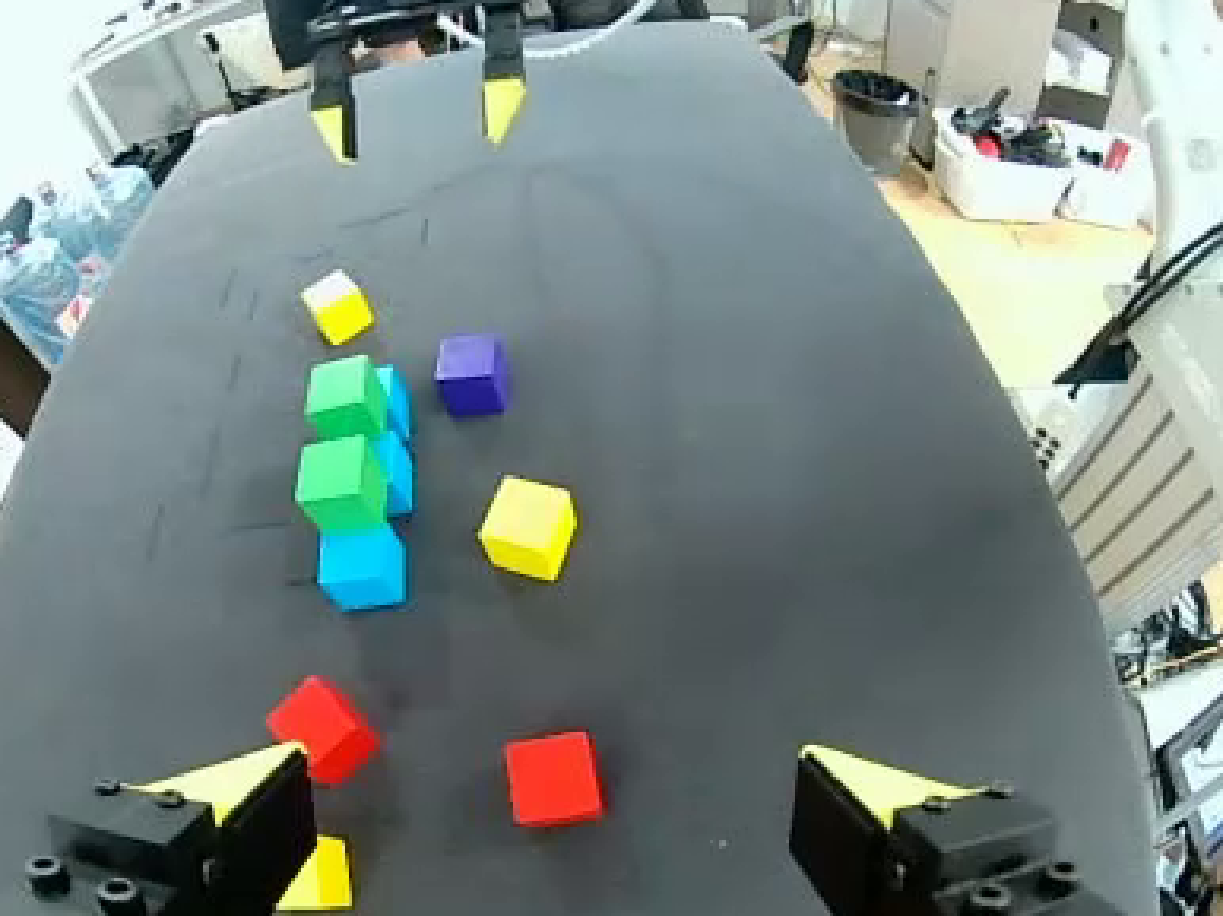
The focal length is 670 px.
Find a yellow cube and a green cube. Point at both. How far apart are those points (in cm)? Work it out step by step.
Yellow cube: pixel (530, 527), depth ≈ 27.7 cm
Green cube: pixel (340, 483), depth ≈ 26.6 cm
Gap in the image plane ≈ 8.0 cm
Depth gap = 27.7 − 26.6 = 1.1 cm
Distance = √(gap in the image plane² + depth gap²) = √(8.0² + 1.1²) = 8.1 cm
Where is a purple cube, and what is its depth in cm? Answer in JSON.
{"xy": [473, 356], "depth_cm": 33.2}
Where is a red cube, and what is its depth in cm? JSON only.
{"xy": [552, 774], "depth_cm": 22.5}
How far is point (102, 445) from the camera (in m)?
0.394
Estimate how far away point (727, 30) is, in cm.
60.6
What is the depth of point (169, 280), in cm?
48.6
